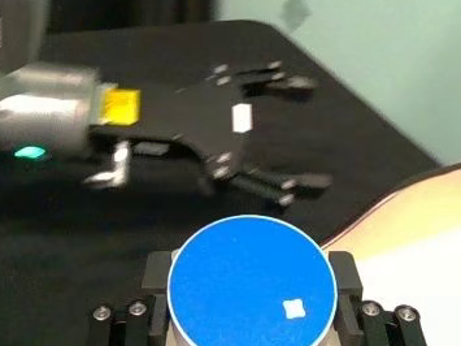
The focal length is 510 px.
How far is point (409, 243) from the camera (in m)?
0.317
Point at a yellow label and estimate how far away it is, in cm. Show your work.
Position in the image: (121, 103)
Edge pixels: (104, 107), (139, 107)
Apparent size = 139 − 104 = 35 px
Physical size ≈ 2.1 cm
Depth = focal length × physical size ÷ apparent size = 510 × 2.1 ÷ 35 = 30.6 cm
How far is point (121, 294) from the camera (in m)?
0.367
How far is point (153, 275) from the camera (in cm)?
14.7
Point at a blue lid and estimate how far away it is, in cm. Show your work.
Position in the image: (248, 318)
Edge pixels: (169, 293), (335, 293)
Apparent size = 335 − 169 = 166 px
Physical size ≈ 4.5 cm
Depth = focal length × physical size ÷ apparent size = 510 × 4.5 ÷ 166 = 13.8 cm
